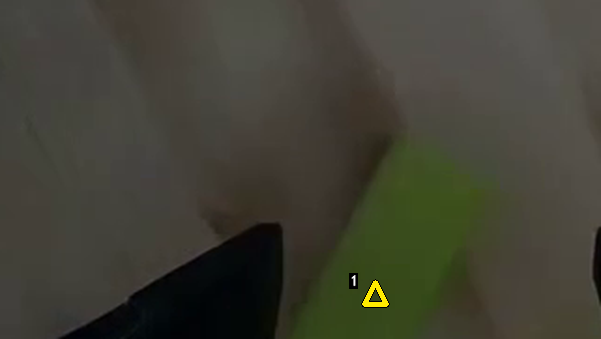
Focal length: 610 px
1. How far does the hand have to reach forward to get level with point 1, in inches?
0.9 inches in the pointing direction.
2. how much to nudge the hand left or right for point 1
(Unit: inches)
About 0.5 inches to the left.
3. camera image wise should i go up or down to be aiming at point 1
The answer is down.
